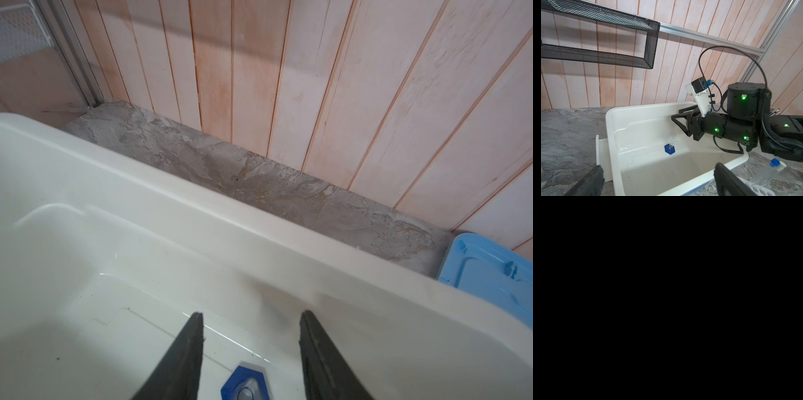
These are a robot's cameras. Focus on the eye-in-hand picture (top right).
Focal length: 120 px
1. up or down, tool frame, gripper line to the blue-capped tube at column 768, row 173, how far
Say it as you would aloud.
Two hundred twenty-three millimetres down
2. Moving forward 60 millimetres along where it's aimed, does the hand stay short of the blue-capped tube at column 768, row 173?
Yes
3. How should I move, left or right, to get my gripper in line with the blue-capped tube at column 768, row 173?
Right
